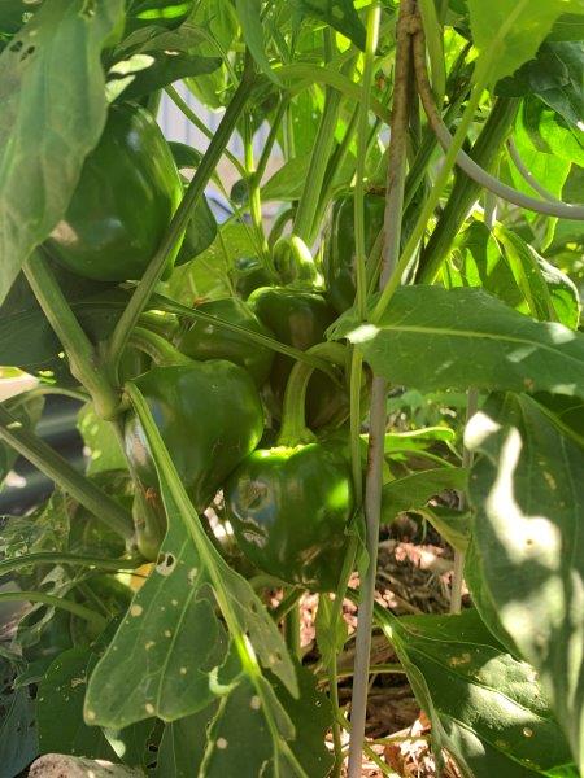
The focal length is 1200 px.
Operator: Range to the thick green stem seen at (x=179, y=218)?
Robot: 23.2in
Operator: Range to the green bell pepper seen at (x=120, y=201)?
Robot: 22.9in
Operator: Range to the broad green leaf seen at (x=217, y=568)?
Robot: 21.7in
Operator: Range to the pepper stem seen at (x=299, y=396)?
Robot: 25.8in
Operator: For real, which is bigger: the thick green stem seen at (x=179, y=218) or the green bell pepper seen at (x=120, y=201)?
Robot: the thick green stem
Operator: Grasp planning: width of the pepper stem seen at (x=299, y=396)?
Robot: 0.5in
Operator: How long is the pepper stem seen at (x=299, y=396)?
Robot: 2.3in
